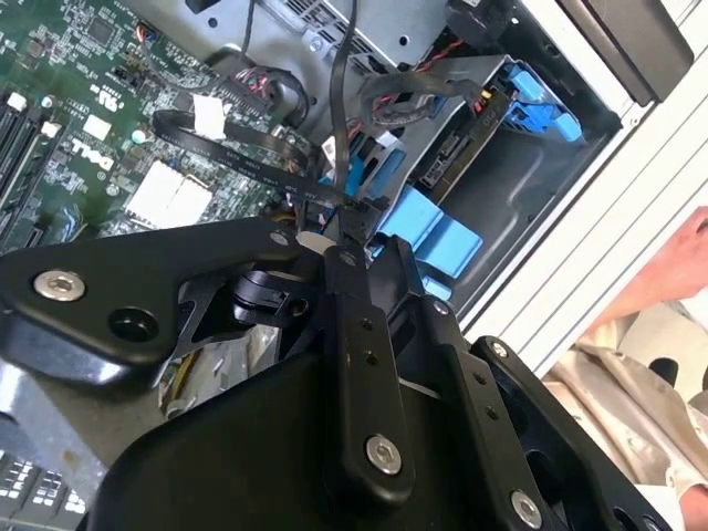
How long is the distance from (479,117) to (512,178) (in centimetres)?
7.9

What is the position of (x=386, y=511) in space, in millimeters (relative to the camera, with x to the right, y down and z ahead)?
(5, 34, 60)

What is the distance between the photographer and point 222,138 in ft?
0.669

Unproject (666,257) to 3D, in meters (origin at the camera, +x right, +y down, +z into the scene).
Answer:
(0.416, -0.010, 0.575)

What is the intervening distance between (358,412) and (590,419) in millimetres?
709

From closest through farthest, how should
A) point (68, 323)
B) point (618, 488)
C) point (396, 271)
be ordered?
point (68, 323) → point (618, 488) → point (396, 271)

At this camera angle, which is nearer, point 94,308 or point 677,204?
point 94,308

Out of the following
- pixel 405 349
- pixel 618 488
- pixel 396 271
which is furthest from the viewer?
pixel 396 271

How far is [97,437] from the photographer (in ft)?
0.199

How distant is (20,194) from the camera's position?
277mm

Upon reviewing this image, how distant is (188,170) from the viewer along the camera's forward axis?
1.007 ft

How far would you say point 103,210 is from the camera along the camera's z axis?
303 millimetres

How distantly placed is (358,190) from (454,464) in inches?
7.57

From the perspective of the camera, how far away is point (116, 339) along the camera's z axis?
0.211ft

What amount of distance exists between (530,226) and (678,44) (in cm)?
10.3

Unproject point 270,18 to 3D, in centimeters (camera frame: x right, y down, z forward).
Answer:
(-5.6, -16.6, 29.3)

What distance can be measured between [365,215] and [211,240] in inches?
2.73

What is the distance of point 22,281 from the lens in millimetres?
65

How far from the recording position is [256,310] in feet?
0.348

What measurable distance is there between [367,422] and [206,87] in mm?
280

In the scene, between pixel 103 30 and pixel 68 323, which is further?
pixel 103 30

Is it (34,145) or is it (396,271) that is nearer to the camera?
(396,271)

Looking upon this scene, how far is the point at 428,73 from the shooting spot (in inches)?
9.88
